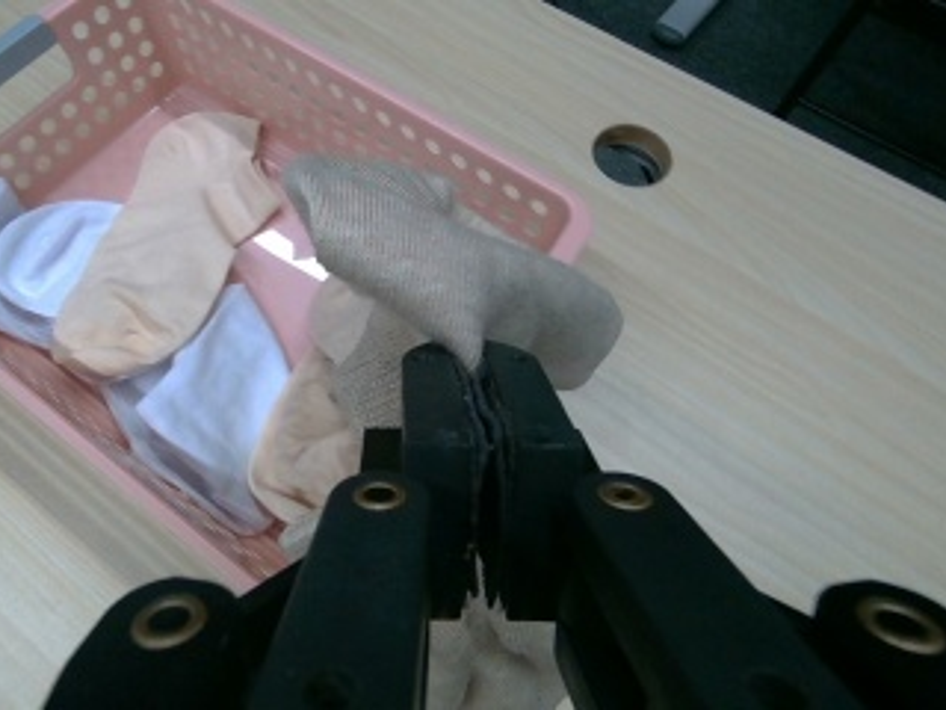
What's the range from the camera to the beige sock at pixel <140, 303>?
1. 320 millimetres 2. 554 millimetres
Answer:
1.
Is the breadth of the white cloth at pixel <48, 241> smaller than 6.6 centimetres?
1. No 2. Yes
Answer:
2.
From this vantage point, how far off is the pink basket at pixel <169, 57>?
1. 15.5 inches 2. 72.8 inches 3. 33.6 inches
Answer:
1.
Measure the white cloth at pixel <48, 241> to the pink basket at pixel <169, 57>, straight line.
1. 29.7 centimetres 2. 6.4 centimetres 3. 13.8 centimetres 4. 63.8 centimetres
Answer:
3.
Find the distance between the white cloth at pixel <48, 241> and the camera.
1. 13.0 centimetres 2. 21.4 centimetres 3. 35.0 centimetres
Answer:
3.
